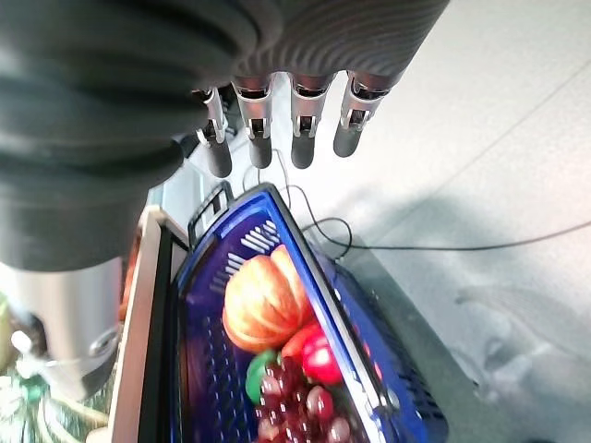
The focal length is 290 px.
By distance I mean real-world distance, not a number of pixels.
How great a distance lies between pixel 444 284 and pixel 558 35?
0.603 m

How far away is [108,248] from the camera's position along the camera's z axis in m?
0.061

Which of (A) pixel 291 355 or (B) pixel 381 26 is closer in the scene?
(B) pixel 381 26

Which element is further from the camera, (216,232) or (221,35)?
(216,232)

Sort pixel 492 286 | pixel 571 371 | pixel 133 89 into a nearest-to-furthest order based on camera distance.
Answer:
pixel 133 89 → pixel 571 371 → pixel 492 286

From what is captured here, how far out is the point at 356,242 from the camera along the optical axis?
772 mm

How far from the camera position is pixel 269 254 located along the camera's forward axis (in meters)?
0.596

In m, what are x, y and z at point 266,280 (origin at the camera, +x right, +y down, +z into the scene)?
(-0.025, 0.071, 0.478)

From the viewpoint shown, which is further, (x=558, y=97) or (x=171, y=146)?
(x=558, y=97)

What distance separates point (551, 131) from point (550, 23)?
298mm

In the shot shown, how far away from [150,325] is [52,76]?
0.500 meters

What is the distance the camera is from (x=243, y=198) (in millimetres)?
532

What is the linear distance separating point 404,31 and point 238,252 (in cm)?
54.4

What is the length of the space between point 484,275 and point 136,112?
645mm

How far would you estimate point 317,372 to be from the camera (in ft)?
1.382

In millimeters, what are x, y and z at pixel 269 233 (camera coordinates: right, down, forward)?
(-25, -8, 572)

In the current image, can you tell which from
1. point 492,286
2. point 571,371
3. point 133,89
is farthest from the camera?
point 492,286

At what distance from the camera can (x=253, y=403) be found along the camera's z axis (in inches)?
19.41

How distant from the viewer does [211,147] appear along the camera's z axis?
0.153m

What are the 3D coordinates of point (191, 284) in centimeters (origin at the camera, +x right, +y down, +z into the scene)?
(-18.1, 9.6, 58.5)

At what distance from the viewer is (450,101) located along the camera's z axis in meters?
0.749

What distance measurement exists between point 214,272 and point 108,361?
1.783 ft

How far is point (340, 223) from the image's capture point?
837 millimetres
